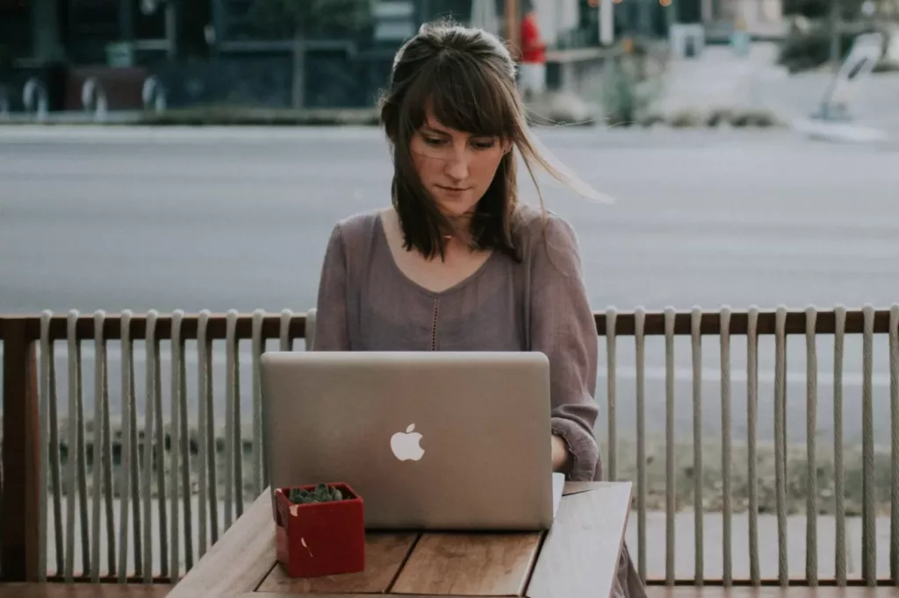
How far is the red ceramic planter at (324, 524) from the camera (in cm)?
233.4
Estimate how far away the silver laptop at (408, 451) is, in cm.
238.8
